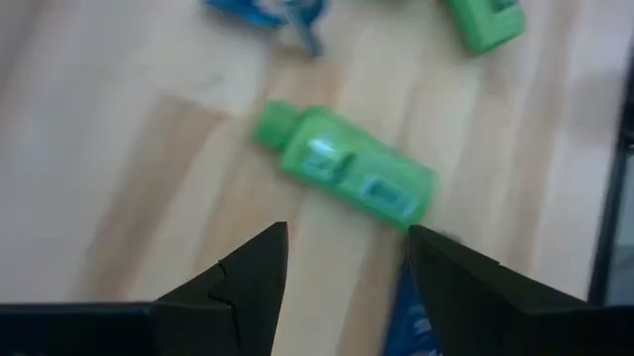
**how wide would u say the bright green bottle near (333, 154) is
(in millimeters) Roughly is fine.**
34 millimetres.

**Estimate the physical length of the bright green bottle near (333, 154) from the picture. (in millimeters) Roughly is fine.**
97 millimetres.

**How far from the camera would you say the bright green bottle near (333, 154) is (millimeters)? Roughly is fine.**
157 millimetres.

